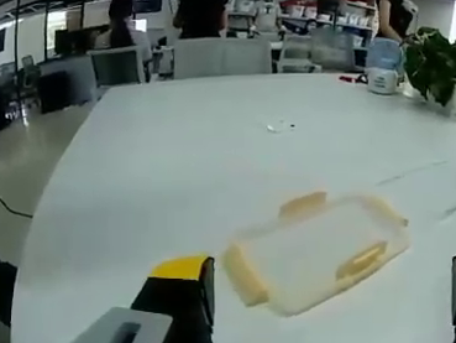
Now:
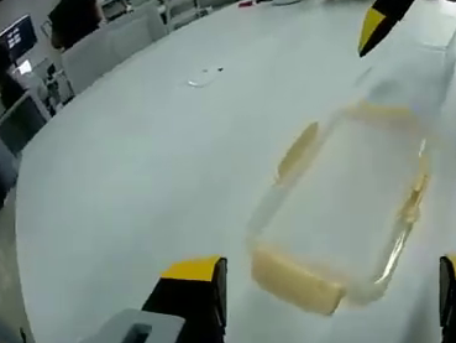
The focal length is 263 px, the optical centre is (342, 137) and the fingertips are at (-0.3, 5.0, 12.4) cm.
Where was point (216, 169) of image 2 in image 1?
[245, 190]
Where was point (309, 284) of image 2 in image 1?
[251, 278]
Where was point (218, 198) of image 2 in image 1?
[233, 208]
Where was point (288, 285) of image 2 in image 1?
[238, 274]
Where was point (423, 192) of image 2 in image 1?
[366, 272]
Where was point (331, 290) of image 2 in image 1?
[260, 288]
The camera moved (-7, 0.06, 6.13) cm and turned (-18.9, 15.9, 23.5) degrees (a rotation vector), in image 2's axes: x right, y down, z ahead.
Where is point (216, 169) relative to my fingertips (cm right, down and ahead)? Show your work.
In image 1: (245, 190)
Lens distortion: too large to triangulate
Estimated depth ≈ 23.5 cm
Right of the camera ≈ -12.3 cm
Down from the camera ≈ 3.1 cm
From the fingertips = (right, down, depth) − fingertips = (-12.3, 3.1, 23.5) − (-0.3, 5.0, 12.4) = (-12.0, -1.9, 11.1) cm
Between the fingers? no
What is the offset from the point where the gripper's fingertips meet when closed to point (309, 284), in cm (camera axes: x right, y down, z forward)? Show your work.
In image 1: (251, 278)
Lens distortion: large, but it has little effect on this depth
Corrected for the turn = (251, 278) rotated by (18.9, -15.9, -23.5) degrees = (228, 228)
Disparity in x = 228 − 309 = -81 px
Pixels from centre = 228 − 342 = -114 px
Depth = (focal length × move right − pixels from centre × move ahead) / disparity = (263 × (-7) − (-114) × 6.13) / (-81) = (-1841 − (-698.82)) / (-81) = -1142.18 / (-81) = 14.1 cm
Right of the camera ≈ -2.0 cm
Down from the camera ≈ 8.9 cm
From the fingertips = (right, down, depth) − fingertips = (-2.0, 8.9, 14.1) − (-0.3, 5.0, 12.4) = (-1.7, 3.9, 1.7) cm
Between the fingers? no
